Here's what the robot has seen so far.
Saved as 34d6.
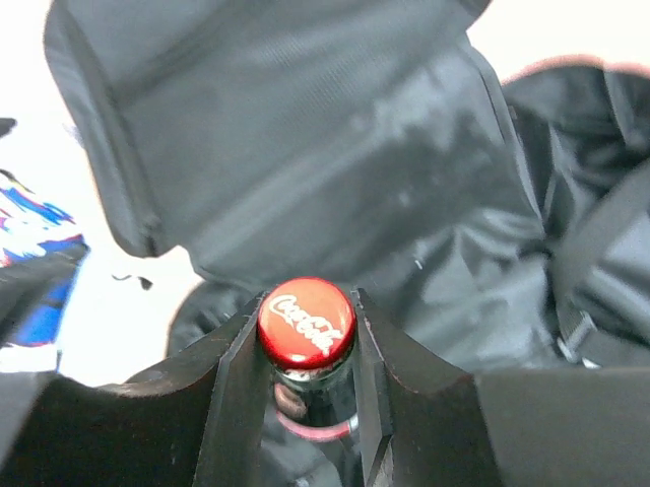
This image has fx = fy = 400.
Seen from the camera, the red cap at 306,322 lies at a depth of 11 centimetres.
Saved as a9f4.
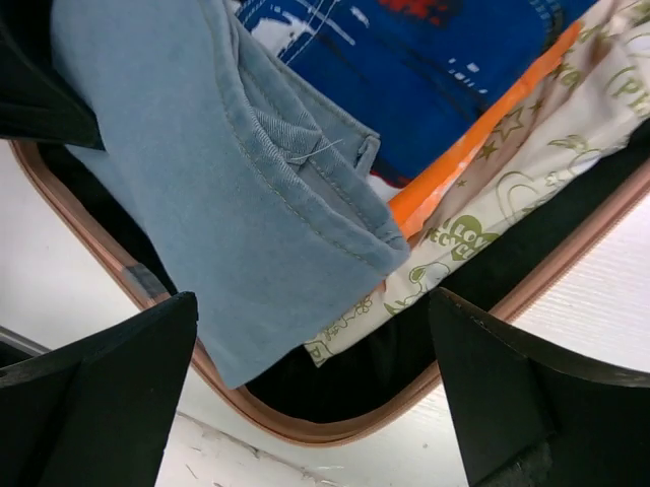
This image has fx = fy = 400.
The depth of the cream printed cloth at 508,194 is 23 centimetres.
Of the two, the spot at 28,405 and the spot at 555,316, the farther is the spot at 555,316.
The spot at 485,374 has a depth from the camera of 10 centimetres.
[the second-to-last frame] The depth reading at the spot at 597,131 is 28 centimetres.
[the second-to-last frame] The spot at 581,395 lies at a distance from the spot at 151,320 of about 48 centimetres.
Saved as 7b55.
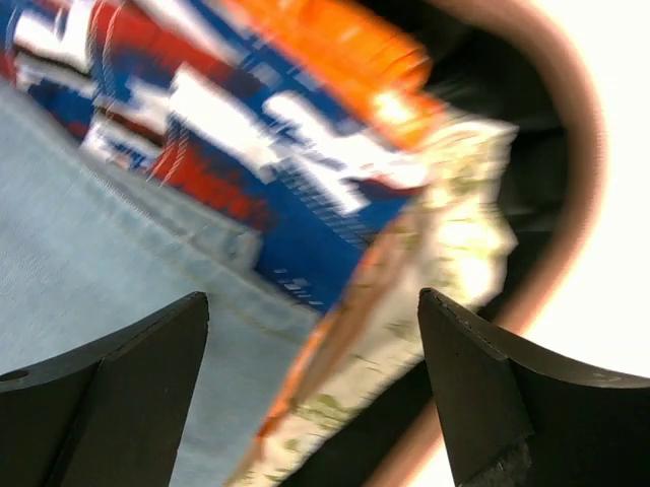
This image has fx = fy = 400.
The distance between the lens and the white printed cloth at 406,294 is 20 centimetres.
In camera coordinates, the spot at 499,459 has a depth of 8 centimetres.
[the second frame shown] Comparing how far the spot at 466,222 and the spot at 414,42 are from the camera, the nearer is the spot at 414,42.
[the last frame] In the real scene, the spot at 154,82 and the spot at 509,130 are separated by 18 centimetres, point to point.
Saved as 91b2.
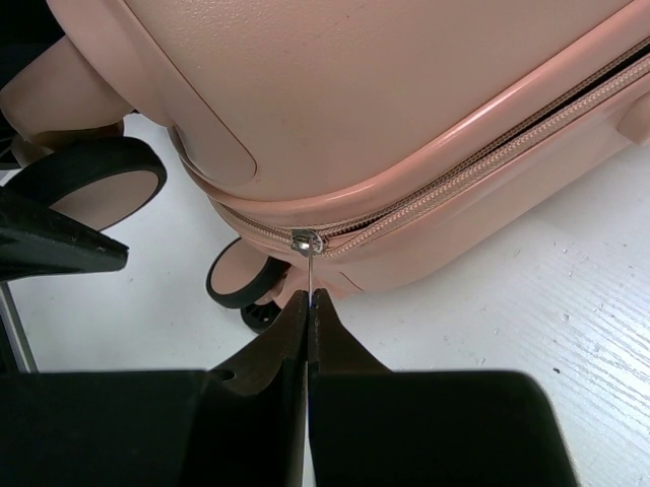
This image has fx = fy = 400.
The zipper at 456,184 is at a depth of 15 centimetres.
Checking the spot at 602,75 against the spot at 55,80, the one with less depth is the spot at 55,80.
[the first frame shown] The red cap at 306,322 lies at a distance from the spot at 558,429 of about 8 centimetres.
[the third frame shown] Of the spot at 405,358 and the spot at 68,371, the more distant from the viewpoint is the spot at 405,358.
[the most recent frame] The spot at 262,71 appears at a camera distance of 11 centimetres.
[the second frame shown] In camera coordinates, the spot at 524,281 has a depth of 23 centimetres.
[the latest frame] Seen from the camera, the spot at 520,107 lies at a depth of 13 centimetres.
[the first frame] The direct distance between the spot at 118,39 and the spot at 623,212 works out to 49 centimetres.
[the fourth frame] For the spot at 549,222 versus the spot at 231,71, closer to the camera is the spot at 231,71.
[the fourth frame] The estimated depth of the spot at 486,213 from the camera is 19 centimetres.
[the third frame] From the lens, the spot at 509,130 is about 21 centimetres away.
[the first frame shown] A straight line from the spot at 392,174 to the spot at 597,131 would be 15 centimetres long.
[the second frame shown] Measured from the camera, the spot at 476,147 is 24 centimetres away.
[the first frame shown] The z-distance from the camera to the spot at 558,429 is 3 centimetres.
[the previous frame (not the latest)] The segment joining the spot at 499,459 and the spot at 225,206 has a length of 15 centimetres.
